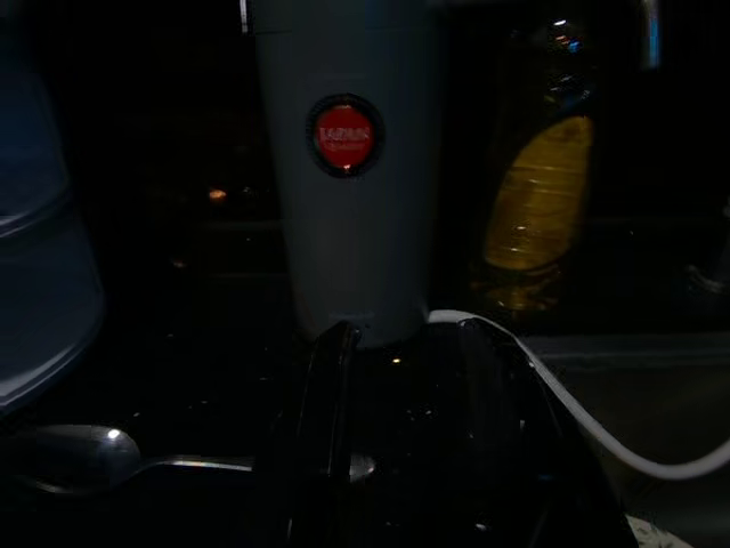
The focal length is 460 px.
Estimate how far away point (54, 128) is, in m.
0.316
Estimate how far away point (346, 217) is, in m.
0.290
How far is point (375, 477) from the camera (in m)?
0.250
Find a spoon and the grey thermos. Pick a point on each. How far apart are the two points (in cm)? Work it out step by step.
Spoon: at (69, 456), depth ≈ 24.9 cm
Grey thermos: at (343, 171), depth ≈ 27.2 cm
Gap across the image ≈ 21.7 cm
Depth gap = 27.2 - 24.9 = 2.3 cm
Distance = √(gap across the image² + depth gap²) = √(21.7² + 2.3²) = 21.8 cm
